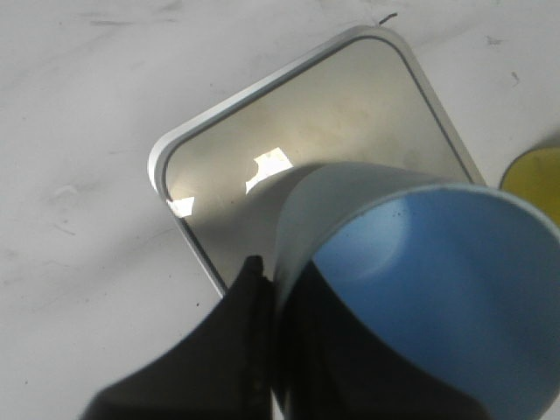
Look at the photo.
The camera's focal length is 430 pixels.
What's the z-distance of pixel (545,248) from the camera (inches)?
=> Close to 5.2 in.
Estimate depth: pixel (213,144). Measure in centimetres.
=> The camera is 19.8 cm from pixel (213,144).
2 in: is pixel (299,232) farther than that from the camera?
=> yes
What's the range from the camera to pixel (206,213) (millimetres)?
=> The depth is 200 mm.
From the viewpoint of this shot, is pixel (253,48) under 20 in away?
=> yes
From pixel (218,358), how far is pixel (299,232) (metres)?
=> Estimated: 0.064 m.
